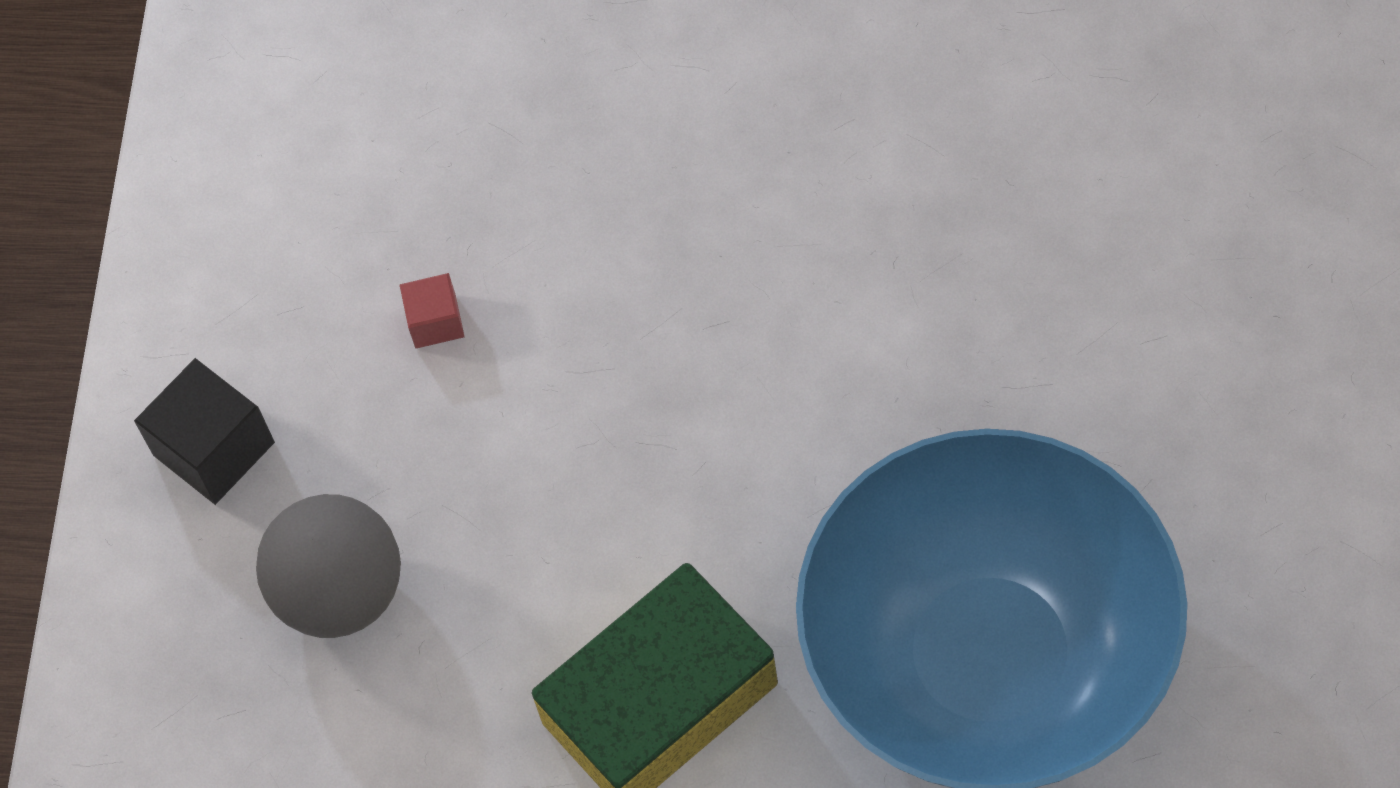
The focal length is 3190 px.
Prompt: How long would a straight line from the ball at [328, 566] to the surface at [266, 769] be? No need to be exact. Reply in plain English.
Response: I'd say 0.1 metres.

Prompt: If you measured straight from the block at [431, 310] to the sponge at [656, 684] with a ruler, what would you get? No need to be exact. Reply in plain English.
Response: Somewhere around 0.2 metres.

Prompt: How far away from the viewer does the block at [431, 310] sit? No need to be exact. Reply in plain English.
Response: About 1.5 metres.

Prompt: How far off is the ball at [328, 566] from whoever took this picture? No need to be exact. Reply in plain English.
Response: I'd say 1.4 metres.

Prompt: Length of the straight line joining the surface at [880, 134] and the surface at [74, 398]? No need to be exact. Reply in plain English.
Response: Best guess: 1.0 metres.

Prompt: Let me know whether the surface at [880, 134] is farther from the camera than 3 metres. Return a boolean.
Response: False

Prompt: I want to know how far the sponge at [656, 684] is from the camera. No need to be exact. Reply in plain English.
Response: Approximately 1.4 metres.

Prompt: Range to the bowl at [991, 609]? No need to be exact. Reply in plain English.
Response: Depth: 1.5 metres.

